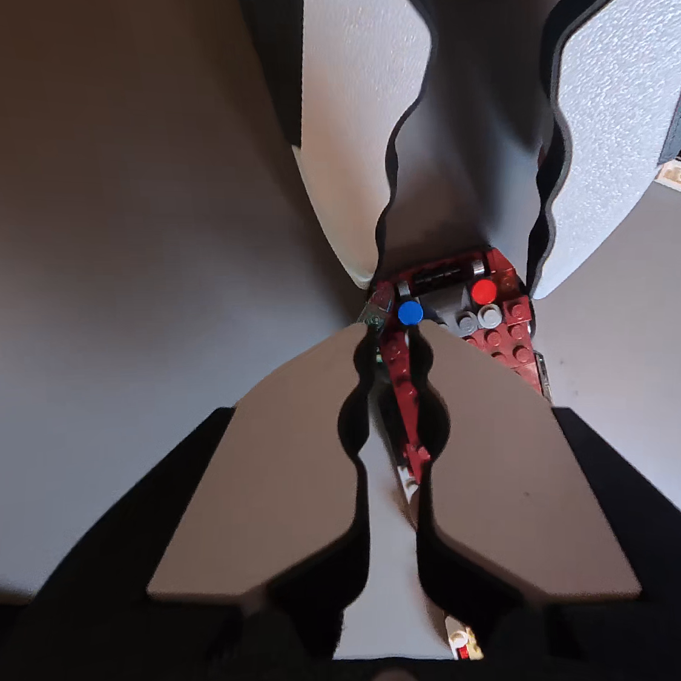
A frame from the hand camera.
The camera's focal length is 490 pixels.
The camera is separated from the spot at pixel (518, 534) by three inches.
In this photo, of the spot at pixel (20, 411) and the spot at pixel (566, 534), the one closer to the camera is the spot at pixel (566, 534).
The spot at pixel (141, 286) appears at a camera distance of seven inches.
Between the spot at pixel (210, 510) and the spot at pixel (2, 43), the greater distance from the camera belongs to the spot at pixel (2, 43).
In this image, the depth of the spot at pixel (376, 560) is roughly eight inches.
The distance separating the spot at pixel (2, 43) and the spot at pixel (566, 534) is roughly eight inches.
